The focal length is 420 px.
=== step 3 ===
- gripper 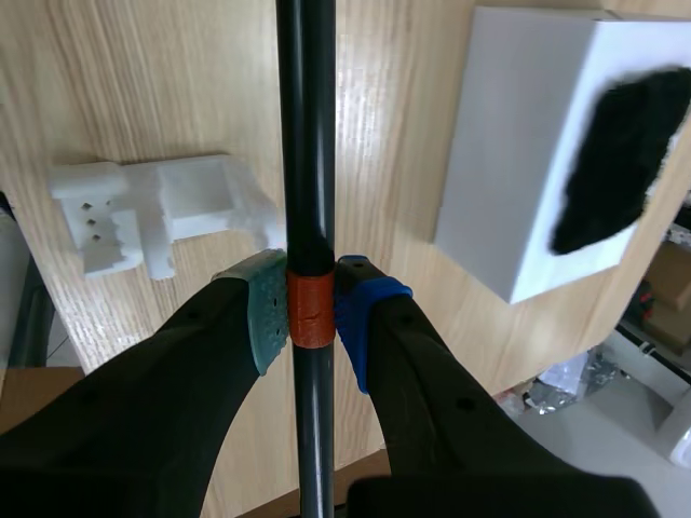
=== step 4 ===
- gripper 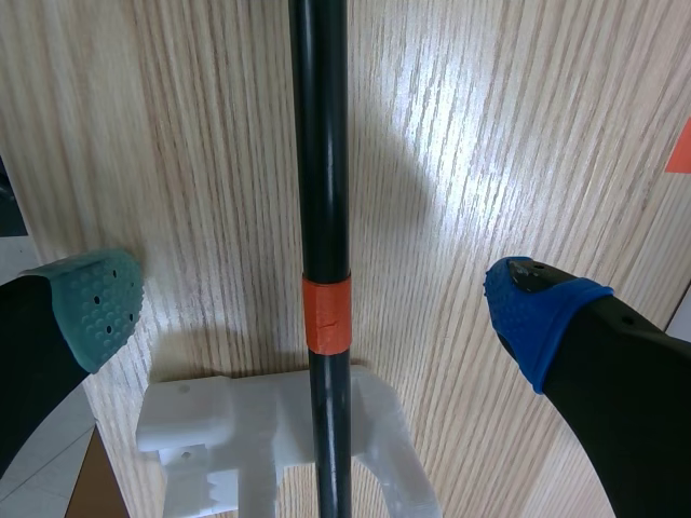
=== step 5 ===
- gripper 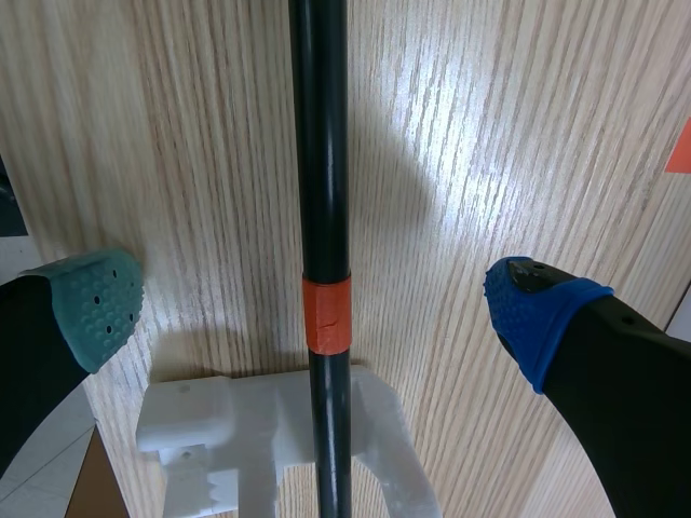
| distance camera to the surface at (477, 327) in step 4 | 16.1 cm |
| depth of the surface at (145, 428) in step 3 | 6.1 cm |
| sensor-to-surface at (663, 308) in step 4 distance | 18.0 cm |
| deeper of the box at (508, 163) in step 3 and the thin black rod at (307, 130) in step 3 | the box |
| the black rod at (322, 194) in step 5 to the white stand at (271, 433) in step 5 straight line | 8.7 cm |
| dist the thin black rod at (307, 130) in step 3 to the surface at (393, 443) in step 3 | 6.6 cm |
